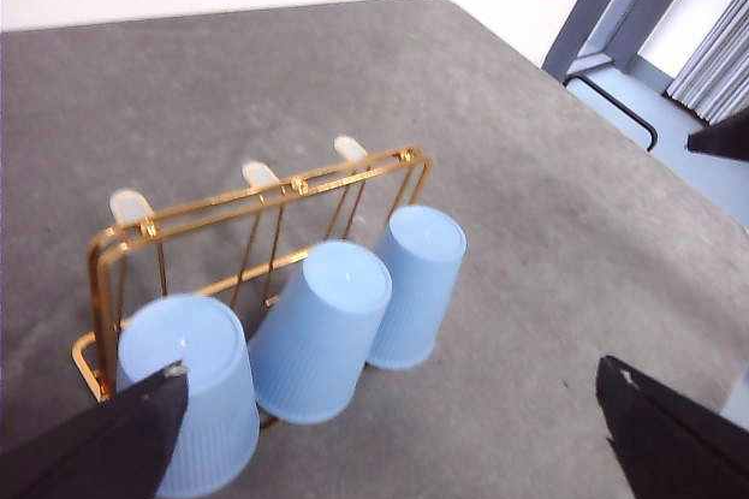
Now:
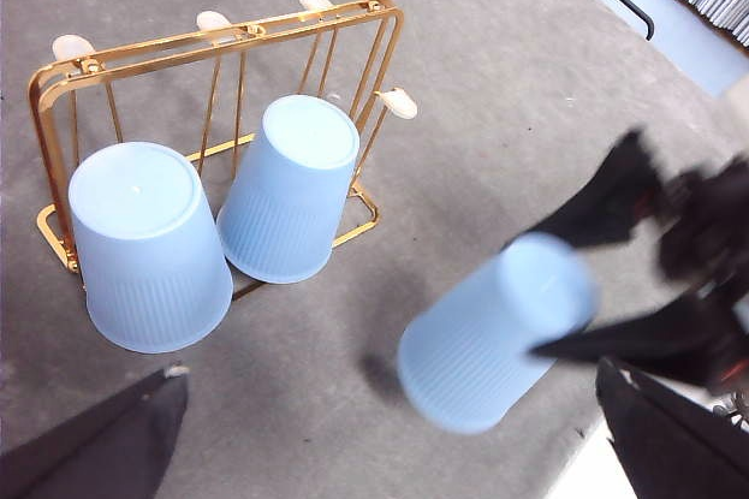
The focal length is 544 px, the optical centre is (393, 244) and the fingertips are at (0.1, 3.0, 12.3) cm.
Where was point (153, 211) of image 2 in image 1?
[199, 365]
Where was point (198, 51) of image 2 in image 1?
[248, 208]
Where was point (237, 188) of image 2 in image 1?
[273, 326]
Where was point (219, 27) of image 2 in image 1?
[267, 183]
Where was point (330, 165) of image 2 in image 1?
[364, 309]
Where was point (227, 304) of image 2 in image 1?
[254, 445]
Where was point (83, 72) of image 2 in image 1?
[142, 236]
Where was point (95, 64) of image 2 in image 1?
[153, 225]
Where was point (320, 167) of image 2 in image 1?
[355, 311]
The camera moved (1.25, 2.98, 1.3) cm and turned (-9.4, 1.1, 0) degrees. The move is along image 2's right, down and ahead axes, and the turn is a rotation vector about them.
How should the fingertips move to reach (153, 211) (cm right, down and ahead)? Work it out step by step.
In image 1: (199, 365)
Lens distortion: small
With the camera's turn undone = (199, 365) rotated by (9.4, -1.1, 0) degrees = (192, 274)
Parallax in y = 274 - 211 = 63 px
Pixels from centre = 274 - 244 = 30 px
Depth = (focal length · move down - pixels from centre · move ahead) / parallax = (544 · 2.98 - 30 · 1.3) / 63 = (1621.12 - 39) / 63 = 1582.12 / 63 = 25.1 cm
Right of the camera = (x - centre x) · depth / focal length = (153 - 393) · 25.1 / 544 = -11.1 cm
Down from the camera = (y - centre y) · depth / focal length = (211 - 244) · 25.1 / 544 = -1.5 cm
From the fingertips = (right, down, depth) - fingertips = (-11.1, -1.5, 25.1) - (0.1, 3.0, 12.3) = (-11.2, -4.5, 12.8) cm
Would closing now pinch that exact spot? no
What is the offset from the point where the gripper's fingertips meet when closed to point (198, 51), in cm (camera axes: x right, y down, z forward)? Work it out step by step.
In image 1: (248, 208)
Lens distortion: small
With the camera's turn undone = (248, 208) rotated by (9.4, -1.1, 0) degrees = (233, 116)
Parallax in y = 116 - 51 = 65 px
Pixels from centre = 116 - 244 = -128 px
Depth = (focal length · move down - pixels from centre · move ahead) / parallax = (544 · 2.98 - (-128) · 1.3) / 65 = (1621.12 - (-166.4)) / 65 = 1787.52 / 65 = 27.5 cm
Right of the camera = (x - centre x) · depth / focal length = (198 - 393) · 27.5 / 544 = -9.9 cm
Down from the camera = (y - centre y) · depth / focal length = (51 - 244) · 27.5 / 544 = -9.8 cm
From the fingertips = (right, down, depth) - fingertips = (-9.9, -9.8, 27.5) - (0.1, 3.0, 12.3) = (-10.0, -12.8, 15.2) cm
Would closing now pinch that exact spot? no
